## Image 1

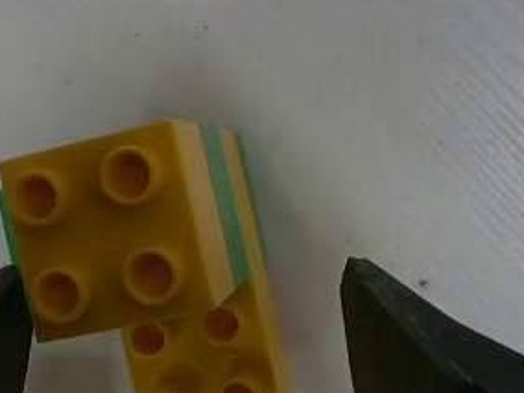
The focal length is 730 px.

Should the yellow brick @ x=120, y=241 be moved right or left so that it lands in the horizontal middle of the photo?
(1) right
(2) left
1
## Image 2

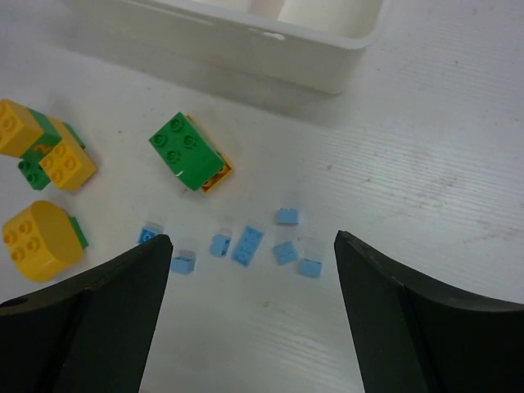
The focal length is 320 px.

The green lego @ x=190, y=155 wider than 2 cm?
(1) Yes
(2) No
1
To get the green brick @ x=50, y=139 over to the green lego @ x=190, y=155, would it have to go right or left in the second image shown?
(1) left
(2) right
2
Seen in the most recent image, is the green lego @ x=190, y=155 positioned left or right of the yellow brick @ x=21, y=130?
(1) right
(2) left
1
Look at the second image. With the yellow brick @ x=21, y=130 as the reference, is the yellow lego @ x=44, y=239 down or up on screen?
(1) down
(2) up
1
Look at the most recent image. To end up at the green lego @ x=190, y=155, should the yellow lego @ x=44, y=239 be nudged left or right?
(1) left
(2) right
2
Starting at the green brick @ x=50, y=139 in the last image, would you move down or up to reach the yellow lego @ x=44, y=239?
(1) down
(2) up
1
